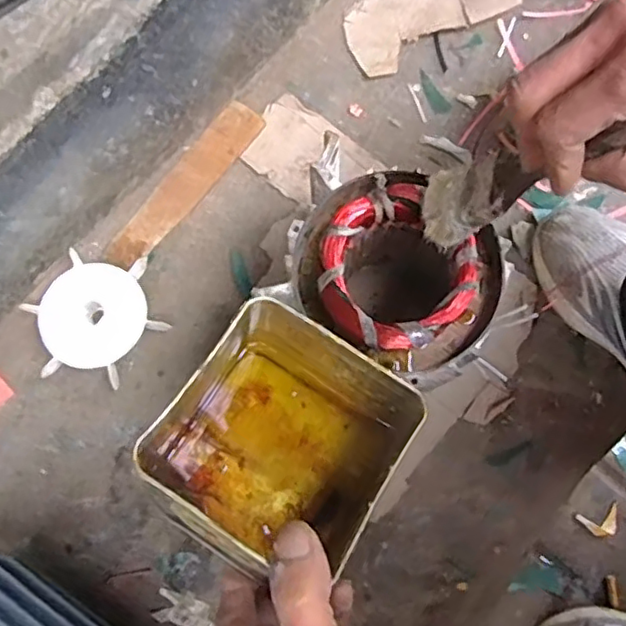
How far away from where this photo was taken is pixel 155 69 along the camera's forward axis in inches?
20.94

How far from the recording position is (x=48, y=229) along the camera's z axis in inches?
22.27

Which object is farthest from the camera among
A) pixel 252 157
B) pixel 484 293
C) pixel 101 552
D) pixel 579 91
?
pixel 252 157

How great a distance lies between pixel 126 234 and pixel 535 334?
1.371ft

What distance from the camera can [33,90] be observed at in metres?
0.47

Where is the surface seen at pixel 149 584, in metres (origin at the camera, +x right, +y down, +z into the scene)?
(-0.148, 0.246, 0.554)

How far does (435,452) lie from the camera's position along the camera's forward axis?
1.856 ft

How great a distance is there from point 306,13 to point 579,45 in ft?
1.47

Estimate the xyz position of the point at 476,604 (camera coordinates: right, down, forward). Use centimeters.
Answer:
(15.5, 27.7, 57.6)

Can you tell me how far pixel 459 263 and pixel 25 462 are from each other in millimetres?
436

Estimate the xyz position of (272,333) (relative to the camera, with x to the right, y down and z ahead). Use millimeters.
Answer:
(-25, 12, 372)

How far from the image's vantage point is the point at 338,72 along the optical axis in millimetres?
665

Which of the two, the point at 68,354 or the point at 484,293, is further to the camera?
the point at 68,354

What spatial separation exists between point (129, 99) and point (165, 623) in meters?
0.46

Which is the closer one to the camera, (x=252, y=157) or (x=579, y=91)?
(x=579, y=91)

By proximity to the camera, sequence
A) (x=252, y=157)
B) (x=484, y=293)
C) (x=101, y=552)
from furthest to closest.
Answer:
(x=252, y=157) > (x=101, y=552) > (x=484, y=293)

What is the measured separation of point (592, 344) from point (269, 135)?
0.39 meters

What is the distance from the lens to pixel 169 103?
0.58 meters

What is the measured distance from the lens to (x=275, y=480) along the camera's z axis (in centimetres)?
36.8

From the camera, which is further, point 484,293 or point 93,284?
point 93,284

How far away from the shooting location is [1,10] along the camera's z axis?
483 mm

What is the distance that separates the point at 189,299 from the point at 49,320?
0.430 feet

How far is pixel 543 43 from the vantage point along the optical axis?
0.67 meters
